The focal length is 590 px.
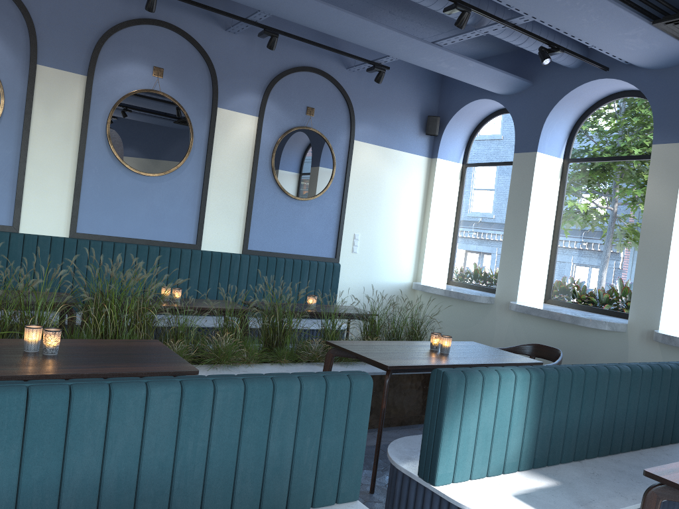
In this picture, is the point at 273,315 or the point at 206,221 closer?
the point at 273,315

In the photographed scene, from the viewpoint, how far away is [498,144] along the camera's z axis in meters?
7.64

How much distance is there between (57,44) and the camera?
211 inches

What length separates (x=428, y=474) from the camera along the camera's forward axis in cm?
258

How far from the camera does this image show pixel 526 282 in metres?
6.64

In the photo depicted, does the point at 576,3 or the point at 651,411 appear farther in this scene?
the point at 576,3

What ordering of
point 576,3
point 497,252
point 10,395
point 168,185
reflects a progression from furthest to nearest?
1. point 497,252
2. point 168,185
3. point 576,3
4. point 10,395

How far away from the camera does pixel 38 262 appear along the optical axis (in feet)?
17.6

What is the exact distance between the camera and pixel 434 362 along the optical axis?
375 centimetres

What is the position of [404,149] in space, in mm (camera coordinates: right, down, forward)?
(854, -1374, 7687)

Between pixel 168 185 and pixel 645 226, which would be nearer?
pixel 645 226

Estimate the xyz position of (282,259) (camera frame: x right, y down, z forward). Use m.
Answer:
(-0.65, 0.06, 6.77)

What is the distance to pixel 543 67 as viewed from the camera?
655cm

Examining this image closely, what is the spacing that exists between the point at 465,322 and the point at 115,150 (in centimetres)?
440

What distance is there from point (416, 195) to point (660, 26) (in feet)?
12.1

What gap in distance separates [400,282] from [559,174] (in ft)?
7.90

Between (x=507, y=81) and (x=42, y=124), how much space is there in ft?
15.7

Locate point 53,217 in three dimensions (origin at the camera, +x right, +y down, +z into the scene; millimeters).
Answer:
(-2667, -349, 5481)

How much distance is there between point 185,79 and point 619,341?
499cm

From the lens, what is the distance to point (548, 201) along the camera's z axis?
671 centimetres

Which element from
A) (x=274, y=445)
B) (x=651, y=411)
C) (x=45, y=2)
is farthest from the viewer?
(x=45, y=2)

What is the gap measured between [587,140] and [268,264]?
3835 mm

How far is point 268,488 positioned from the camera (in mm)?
2078
